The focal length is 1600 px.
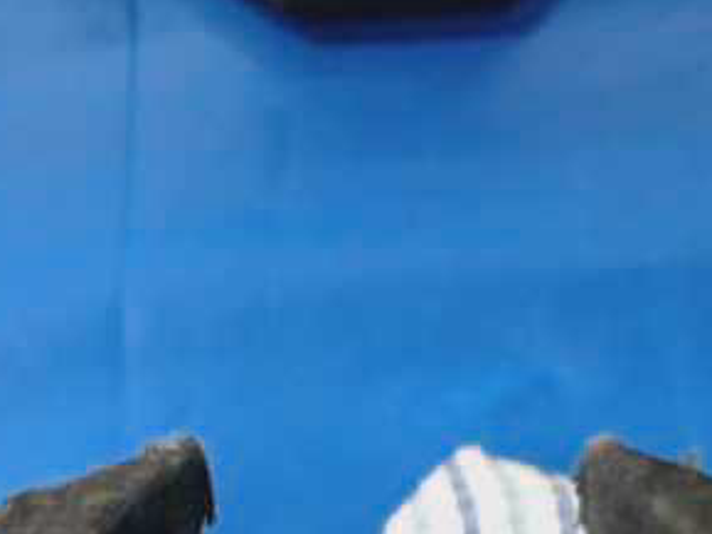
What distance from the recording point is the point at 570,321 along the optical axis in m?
0.55

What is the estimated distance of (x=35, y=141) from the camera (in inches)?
24.91

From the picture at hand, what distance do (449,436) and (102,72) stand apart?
0.783ft

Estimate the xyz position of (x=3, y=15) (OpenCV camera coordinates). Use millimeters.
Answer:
(-149, -106, 693)

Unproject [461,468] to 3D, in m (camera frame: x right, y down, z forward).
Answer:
(0.031, 0.058, 0.461)

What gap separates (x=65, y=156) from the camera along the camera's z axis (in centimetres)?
62.6

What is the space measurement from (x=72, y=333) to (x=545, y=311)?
0.537 feet

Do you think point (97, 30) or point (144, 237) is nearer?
point (144, 237)

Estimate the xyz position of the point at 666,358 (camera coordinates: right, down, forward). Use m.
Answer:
(0.104, 0.030, 0.533)

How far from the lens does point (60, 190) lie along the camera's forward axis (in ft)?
2.01

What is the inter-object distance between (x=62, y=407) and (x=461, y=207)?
6.42 inches

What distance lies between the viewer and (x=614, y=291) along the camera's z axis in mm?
556

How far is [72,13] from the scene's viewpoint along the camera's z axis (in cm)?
69.1

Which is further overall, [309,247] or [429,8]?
[429,8]

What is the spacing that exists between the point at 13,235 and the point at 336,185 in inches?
4.73

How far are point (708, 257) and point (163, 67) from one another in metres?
0.24

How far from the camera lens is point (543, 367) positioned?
0.53 m

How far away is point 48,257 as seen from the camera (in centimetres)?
58.5

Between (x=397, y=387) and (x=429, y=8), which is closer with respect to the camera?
(x=397, y=387)

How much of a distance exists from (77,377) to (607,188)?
0.20 m

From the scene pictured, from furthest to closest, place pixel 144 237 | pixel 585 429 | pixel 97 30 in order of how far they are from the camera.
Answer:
1. pixel 97 30
2. pixel 144 237
3. pixel 585 429

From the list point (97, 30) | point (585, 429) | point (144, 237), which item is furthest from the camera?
point (97, 30)

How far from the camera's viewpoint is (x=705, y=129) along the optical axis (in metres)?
0.61
